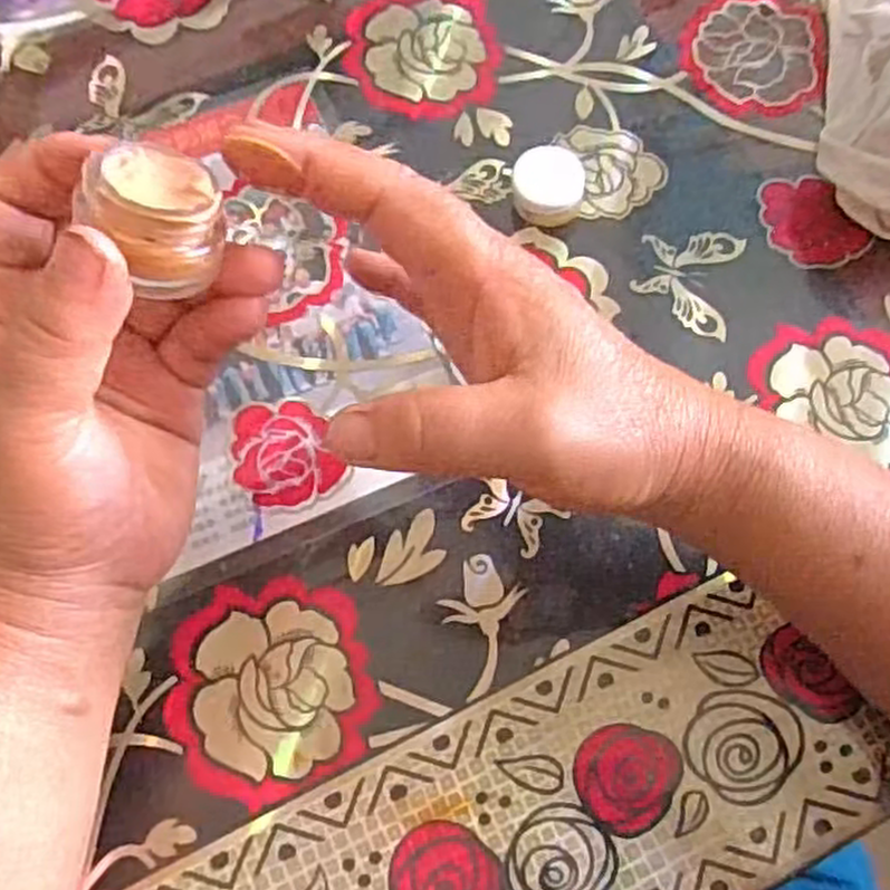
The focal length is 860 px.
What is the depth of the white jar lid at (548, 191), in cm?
36.8
